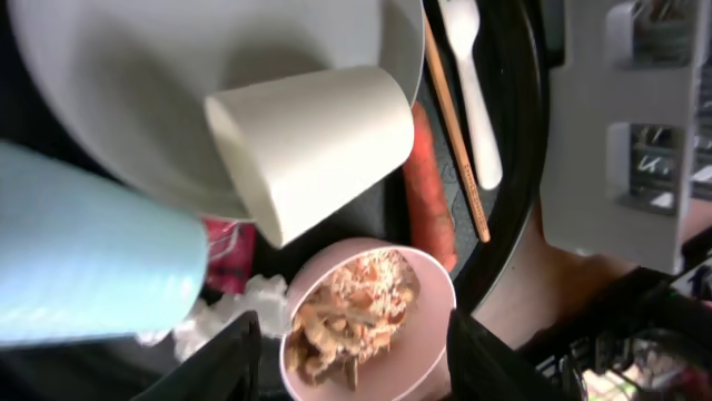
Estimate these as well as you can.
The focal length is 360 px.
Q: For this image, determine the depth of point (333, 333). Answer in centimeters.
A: Point (333, 333) sits about 21.7 centimeters away.
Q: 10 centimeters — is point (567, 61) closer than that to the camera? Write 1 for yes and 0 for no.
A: 0
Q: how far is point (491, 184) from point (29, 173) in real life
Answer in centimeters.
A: I'd say 26.2 centimeters.
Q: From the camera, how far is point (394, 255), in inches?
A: 9.6 inches from the camera.
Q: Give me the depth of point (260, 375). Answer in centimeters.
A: Around 25.0 centimeters.
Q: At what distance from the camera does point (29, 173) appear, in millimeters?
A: Roughly 122 millimeters from the viewpoint.
